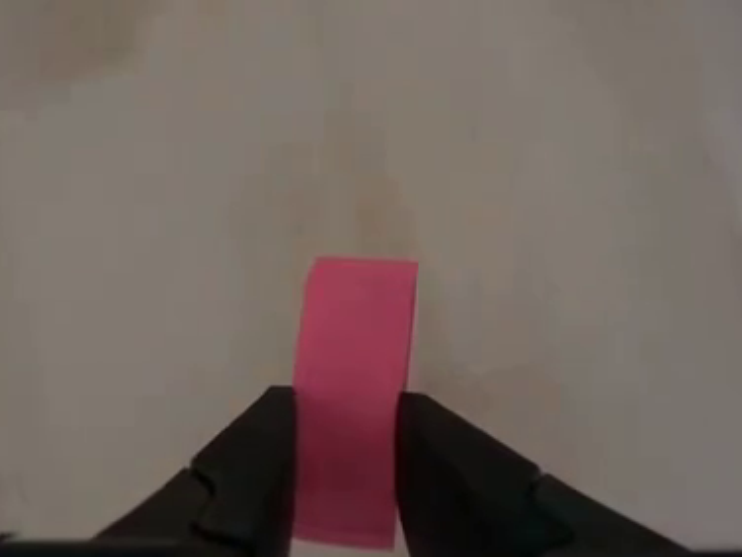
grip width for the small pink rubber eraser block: 1.6 cm
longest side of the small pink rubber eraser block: 4.8 cm
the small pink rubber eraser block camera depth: 11.3 cm
